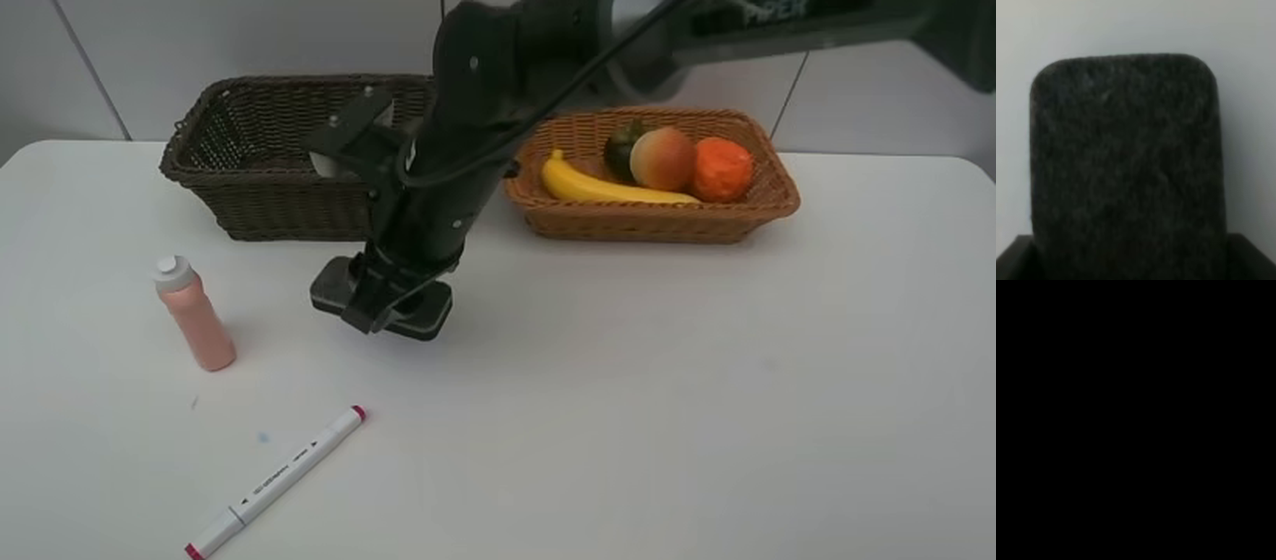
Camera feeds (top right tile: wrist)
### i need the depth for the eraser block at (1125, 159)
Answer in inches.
Estimated at 4.3 in.

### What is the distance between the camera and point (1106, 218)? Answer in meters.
It's roughly 0.109 m from the lens.

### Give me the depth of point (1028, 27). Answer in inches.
About 5.7 in from the camera.

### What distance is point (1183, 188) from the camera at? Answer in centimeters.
It's about 10.9 cm away.

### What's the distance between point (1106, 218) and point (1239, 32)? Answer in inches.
approx 3.0 in

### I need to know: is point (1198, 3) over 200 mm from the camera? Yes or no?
no

